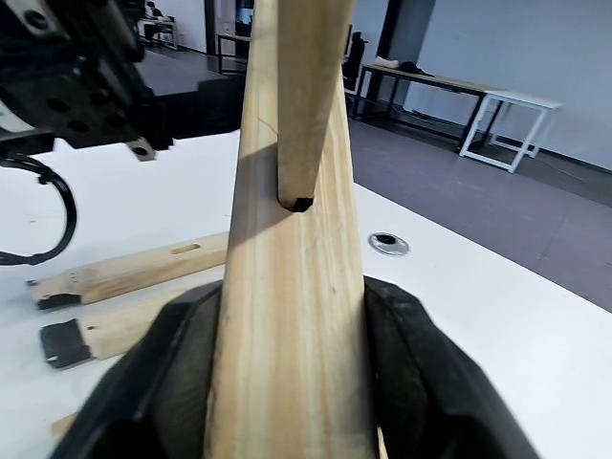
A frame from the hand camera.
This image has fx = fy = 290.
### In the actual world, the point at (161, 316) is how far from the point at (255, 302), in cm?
About 2.4 cm, straight-line.

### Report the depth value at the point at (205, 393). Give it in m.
The camera is 0.069 m from the point at (205, 393).

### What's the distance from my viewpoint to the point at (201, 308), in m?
I'd estimate 0.073 m.

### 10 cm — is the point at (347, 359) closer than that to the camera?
yes

